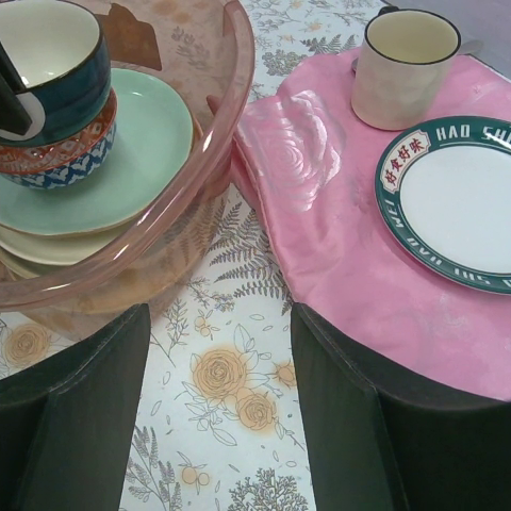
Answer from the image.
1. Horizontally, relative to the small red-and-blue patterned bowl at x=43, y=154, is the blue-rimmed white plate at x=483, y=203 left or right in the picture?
right
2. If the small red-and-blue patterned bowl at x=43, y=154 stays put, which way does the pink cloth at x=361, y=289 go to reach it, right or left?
left
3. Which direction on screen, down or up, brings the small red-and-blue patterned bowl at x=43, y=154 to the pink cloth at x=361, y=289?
down
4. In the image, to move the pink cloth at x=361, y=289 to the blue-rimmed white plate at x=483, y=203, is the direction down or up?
up
